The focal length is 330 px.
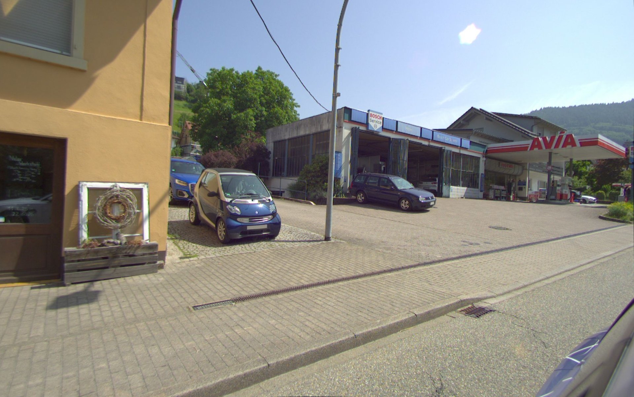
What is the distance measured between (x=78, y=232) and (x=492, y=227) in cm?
1212

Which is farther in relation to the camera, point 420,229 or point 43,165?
point 420,229

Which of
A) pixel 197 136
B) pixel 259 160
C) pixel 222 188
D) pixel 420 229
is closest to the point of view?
pixel 222 188

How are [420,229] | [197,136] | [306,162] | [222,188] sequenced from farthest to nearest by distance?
[197,136] → [306,162] → [420,229] → [222,188]

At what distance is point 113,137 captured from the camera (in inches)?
206

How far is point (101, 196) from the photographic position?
4.99 meters

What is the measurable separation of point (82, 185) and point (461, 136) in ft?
88.8

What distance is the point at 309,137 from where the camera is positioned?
22.5 metres

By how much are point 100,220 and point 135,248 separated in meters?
0.65

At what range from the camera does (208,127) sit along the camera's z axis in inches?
2045

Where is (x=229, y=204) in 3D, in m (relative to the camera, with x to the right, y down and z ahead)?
(-1.90, 0.22, 7.48)

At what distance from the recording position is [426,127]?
24.0 m

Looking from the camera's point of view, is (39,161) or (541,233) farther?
(541,233)

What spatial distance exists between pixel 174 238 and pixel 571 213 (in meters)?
20.0

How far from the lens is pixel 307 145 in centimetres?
2280

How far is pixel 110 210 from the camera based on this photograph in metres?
5.16

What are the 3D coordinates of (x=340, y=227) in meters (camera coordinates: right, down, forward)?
(0.84, 0.96, 10.04)

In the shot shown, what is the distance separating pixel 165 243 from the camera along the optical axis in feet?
22.4

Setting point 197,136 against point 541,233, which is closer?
point 541,233

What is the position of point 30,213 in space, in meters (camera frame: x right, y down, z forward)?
(-4.17, 0.27, 4.83)

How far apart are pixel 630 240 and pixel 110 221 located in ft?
48.7

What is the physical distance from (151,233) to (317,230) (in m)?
4.75

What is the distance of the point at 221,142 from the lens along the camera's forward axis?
53164 mm
